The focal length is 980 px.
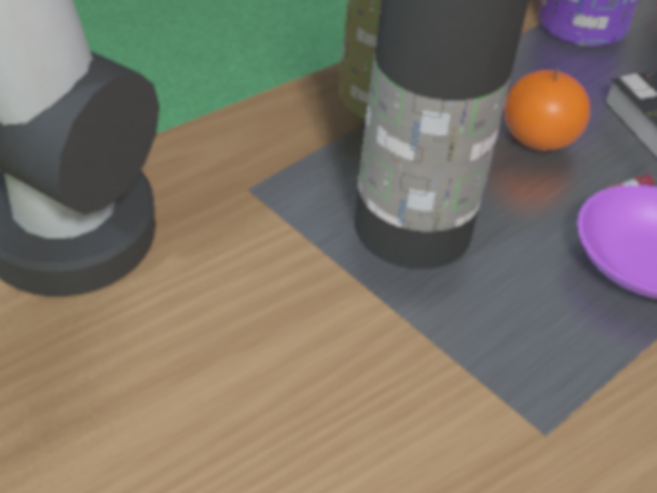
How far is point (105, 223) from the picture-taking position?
2.249 feet

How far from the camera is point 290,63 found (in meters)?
2.119

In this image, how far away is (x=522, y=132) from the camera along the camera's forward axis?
802 millimetres

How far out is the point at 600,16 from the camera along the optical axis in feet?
2.973

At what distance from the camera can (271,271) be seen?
2.343ft

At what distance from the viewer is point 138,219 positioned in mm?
691

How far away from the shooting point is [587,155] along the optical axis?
2.715 feet

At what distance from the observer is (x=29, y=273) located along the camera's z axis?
0.659 meters

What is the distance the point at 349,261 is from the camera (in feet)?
2.381
